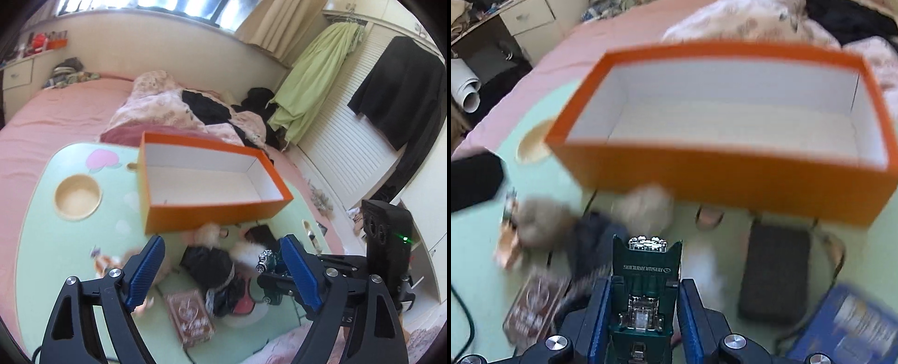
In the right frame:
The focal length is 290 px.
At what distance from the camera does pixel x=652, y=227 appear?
Roughly 22.1 cm.
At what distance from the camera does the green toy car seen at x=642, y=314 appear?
Roughly 10.3 cm.
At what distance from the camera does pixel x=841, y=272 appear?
Roughly 16.2 cm.
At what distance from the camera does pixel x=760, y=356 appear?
Roughly 6.5 cm.
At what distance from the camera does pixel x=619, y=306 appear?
Roughly 10.3 cm.
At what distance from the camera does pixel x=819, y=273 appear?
Roughly 17.0 cm.
